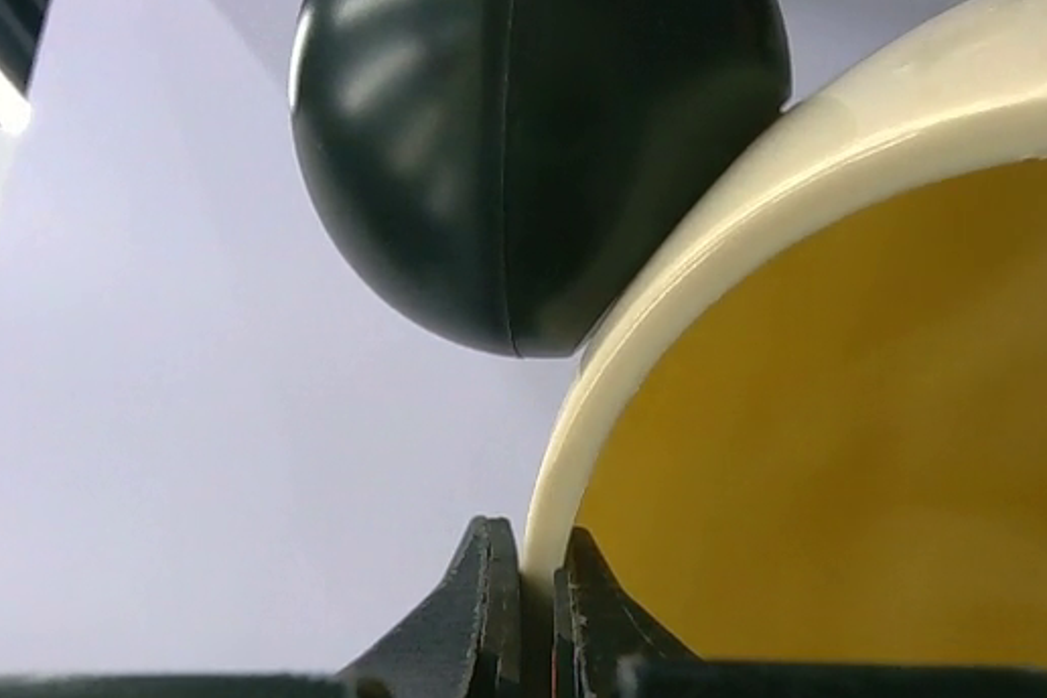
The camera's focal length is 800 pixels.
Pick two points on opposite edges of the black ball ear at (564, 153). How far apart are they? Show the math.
Real size ≈ 7.0 cm
Edge pixels: (299, 153), (739, 153)
Size in the image = 739 - 299 = 440 px
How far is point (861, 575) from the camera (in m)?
0.179
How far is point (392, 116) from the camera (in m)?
0.115
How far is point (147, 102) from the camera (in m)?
0.650
